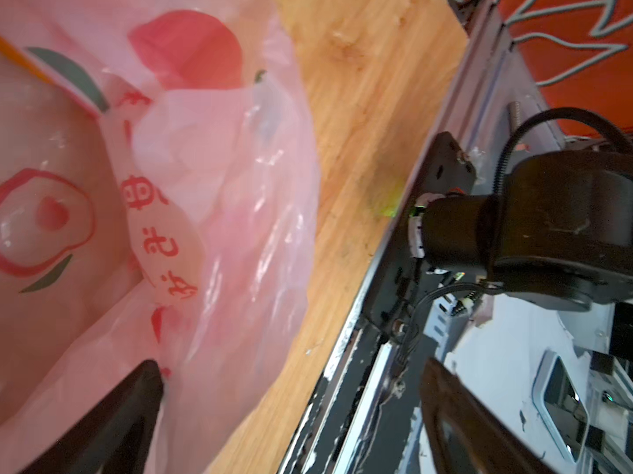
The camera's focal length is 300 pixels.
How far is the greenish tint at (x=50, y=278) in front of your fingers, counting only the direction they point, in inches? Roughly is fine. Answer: Approximately 2 in.
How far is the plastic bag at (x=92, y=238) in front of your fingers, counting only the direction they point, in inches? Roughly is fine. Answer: Approximately 3 in.
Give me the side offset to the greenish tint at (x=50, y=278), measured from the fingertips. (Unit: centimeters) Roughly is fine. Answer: 12 cm left or so.
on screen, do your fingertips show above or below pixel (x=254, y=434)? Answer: In the picture, the fingertips are above pixel (x=254, y=434).
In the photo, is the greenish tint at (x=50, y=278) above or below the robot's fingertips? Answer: In the photo, the greenish tint at (x=50, y=278) is above the robot's fingertips.
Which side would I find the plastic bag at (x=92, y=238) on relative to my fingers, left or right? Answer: Left for the plastic bag at (x=92, y=238).
